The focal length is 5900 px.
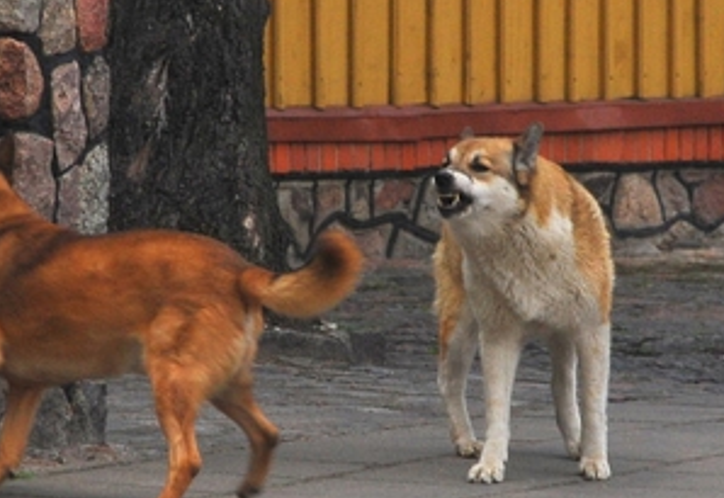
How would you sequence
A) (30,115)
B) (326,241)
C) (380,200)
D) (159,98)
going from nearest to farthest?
(326,241) < (30,115) < (159,98) < (380,200)

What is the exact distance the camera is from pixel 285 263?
26639 mm

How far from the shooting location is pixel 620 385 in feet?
75.8

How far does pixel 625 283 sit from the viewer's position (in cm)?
3092

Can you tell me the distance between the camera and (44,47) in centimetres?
1883

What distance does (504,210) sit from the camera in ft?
57.5

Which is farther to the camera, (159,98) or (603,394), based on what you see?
(159,98)

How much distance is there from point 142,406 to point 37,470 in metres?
3.37

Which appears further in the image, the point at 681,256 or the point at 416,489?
the point at 681,256

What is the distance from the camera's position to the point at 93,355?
16558 millimetres

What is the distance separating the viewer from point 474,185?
57.1 ft

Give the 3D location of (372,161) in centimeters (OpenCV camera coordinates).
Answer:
(6, -47, 3188)

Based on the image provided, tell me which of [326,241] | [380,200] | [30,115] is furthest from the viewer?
[380,200]

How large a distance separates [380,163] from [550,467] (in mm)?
13361

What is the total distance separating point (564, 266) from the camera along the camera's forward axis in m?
17.7

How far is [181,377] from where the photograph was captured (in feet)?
52.6

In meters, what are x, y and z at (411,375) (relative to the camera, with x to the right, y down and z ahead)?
(0.20, 0.51, 23.77)

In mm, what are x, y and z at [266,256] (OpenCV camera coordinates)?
(-405, 31, 24888)

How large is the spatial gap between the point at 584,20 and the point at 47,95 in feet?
49.4

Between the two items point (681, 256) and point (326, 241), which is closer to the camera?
point (326, 241)

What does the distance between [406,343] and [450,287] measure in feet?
24.0

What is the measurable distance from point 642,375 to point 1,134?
220 inches

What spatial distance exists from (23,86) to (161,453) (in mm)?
1431
